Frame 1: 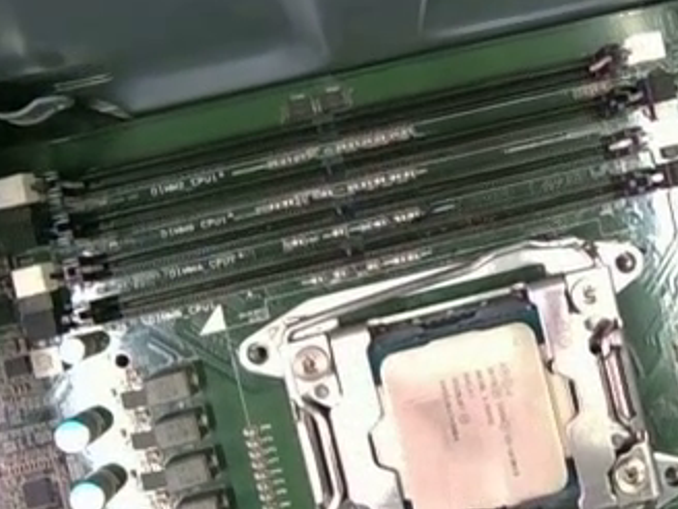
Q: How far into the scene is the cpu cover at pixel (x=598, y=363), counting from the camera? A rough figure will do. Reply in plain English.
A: I'd say 20 cm.
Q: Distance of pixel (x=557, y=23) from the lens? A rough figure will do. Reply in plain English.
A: Approximately 20 cm.
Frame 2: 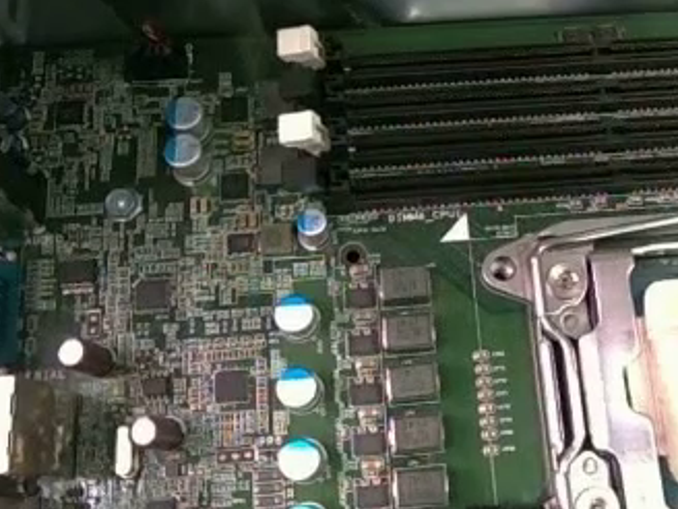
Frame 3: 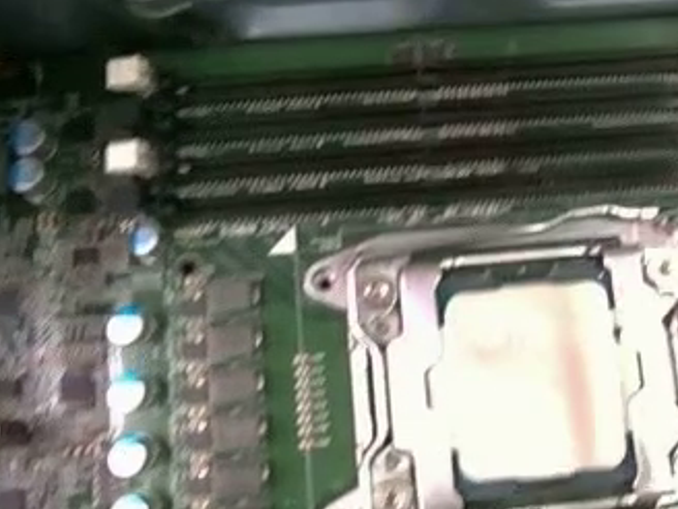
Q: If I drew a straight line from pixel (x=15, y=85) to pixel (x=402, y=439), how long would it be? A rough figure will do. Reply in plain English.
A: I'd say 13 cm.
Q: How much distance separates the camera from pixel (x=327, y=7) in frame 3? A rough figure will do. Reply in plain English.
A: Somewhere near 20 cm.
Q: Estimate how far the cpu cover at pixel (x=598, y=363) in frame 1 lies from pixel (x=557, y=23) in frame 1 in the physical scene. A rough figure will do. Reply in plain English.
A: Estimated: 8 cm.
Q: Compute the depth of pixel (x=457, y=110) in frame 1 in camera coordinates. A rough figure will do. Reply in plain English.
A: It's roughly 20 cm from the lens.
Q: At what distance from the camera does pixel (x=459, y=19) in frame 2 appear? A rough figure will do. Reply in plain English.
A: Close to 20 cm.
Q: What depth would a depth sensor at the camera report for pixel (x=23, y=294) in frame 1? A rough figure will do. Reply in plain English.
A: It's 19 cm away.
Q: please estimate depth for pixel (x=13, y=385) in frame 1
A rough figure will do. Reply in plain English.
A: Approximately 21 cm.
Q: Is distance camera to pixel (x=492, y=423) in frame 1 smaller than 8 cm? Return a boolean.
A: false
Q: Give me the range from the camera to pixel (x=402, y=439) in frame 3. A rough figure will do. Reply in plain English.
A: Estimated at 19 cm.
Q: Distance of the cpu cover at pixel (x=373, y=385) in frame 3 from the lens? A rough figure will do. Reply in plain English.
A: The depth is 19 cm.
